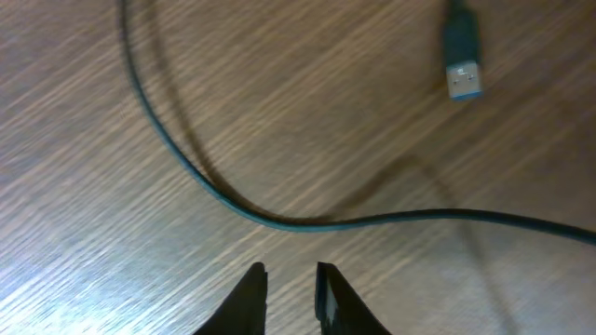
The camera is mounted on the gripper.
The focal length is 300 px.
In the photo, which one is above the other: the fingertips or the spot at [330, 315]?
the fingertips
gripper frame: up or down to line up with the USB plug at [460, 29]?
up
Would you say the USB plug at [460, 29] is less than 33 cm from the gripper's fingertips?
yes
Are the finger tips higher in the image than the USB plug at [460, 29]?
no
